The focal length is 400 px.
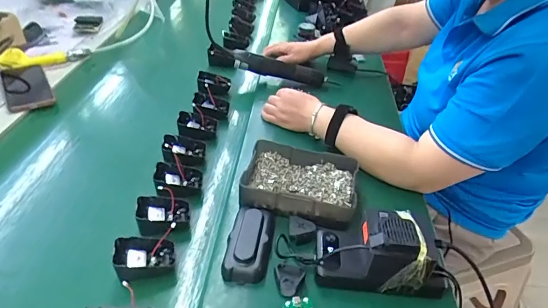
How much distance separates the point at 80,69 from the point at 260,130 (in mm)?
483

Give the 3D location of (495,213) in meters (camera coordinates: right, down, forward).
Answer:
(0.392, 0.106, 0.686)

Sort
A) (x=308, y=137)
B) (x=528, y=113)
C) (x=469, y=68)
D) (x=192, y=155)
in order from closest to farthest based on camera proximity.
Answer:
(x=528, y=113) < (x=469, y=68) < (x=192, y=155) < (x=308, y=137)

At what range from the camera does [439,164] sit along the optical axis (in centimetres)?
58.1

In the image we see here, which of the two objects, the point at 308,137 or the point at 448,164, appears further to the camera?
the point at 308,137

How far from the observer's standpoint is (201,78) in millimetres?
818

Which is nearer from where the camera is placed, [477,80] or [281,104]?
[477,80]

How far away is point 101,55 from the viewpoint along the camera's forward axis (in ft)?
3.085

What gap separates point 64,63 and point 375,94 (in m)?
0.702

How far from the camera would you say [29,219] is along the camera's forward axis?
54.7 centimetres

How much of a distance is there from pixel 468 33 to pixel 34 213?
0.697 meters

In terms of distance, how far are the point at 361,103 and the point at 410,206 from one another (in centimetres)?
32.3

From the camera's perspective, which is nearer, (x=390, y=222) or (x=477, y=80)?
(x=390, y=222)

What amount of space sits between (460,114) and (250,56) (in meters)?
0.445

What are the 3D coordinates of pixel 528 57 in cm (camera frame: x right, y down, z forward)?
(32.2, -12.2, 49.2)

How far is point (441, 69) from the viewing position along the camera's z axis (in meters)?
0.701

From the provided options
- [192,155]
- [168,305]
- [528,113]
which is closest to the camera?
[168,305]

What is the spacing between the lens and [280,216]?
1.789 ft

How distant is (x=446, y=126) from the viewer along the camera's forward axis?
56.7cm

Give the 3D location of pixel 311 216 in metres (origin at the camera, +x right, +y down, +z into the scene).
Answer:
(0.051, 0.085, 0.537)

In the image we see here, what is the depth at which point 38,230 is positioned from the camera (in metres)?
0.536

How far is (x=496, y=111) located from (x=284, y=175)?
30.7 cm

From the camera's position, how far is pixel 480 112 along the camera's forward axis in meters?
0.532
